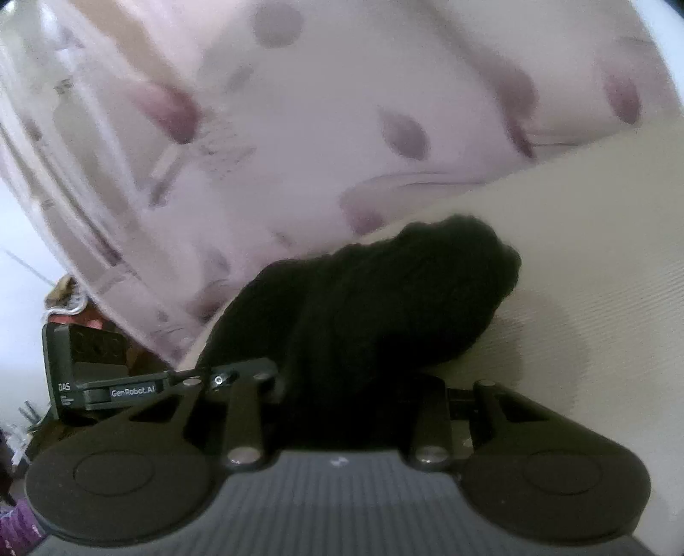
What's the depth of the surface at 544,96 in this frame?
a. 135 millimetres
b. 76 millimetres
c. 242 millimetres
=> c. 242 millimetres
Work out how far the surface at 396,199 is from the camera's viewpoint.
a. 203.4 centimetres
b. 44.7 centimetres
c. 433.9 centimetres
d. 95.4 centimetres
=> b. 44.7 centimetres
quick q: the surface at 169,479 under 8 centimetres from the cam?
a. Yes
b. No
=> a. Yes
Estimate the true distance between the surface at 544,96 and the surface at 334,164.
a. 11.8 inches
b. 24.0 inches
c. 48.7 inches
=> a. 11.8 inches
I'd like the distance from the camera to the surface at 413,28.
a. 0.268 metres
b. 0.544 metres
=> a. 0.268 metres
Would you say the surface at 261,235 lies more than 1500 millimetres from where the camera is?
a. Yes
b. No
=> b. No
